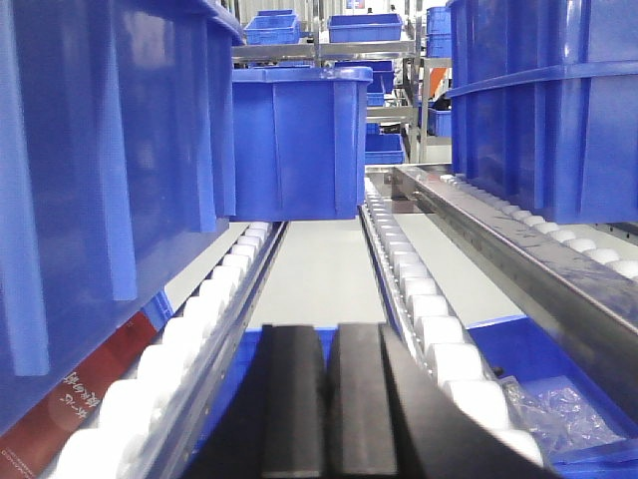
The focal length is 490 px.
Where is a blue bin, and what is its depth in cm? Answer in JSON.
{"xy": [300, 117], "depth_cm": 55.0}
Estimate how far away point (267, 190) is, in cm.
57.3
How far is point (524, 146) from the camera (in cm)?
60.2
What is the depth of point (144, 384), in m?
0.25
